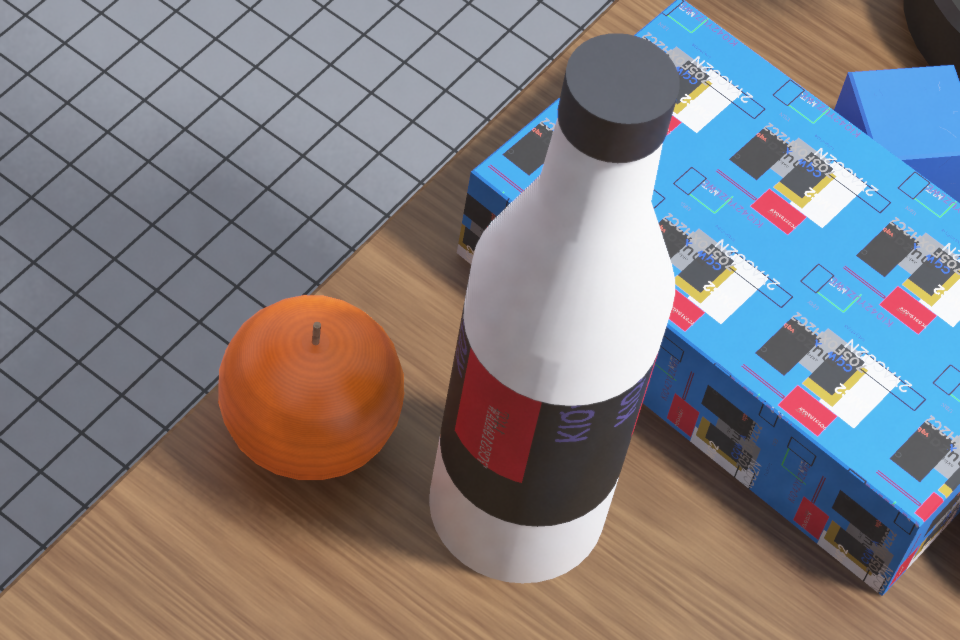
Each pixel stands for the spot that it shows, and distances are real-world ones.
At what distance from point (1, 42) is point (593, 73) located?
44.25 inches

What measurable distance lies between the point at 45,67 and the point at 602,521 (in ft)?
3.184

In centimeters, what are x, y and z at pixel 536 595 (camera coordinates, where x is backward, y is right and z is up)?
(-81.3, 1.9, -9.1)

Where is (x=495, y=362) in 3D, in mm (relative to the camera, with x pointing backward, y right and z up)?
(-716, 5, -12)

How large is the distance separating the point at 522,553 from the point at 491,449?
0.059m

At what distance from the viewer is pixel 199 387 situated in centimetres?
156.2

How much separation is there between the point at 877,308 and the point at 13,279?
0.879 m

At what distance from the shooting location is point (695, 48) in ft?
2.895

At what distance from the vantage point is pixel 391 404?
31.51 inches

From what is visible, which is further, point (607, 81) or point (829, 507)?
point (829, 507)

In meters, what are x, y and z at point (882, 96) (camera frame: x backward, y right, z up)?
(-0.893, 0.146, 0.081)

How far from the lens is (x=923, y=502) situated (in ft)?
2.589

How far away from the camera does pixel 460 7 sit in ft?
5.763

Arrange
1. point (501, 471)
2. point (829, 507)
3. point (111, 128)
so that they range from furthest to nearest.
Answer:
point (111, 128), point (829, 507), point (501, 471)

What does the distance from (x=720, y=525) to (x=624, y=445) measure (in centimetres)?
8.5

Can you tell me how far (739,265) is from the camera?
0.832 metres

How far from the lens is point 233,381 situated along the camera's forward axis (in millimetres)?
795

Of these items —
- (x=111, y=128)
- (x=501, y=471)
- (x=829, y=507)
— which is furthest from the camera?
(x=111, y=128)

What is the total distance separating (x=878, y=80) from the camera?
2.941 ft

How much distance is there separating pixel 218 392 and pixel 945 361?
0.795 feet

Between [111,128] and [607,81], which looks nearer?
[607,81]

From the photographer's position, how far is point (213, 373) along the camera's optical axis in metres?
1.569

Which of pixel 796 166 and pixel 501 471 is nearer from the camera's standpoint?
pixel 501 471
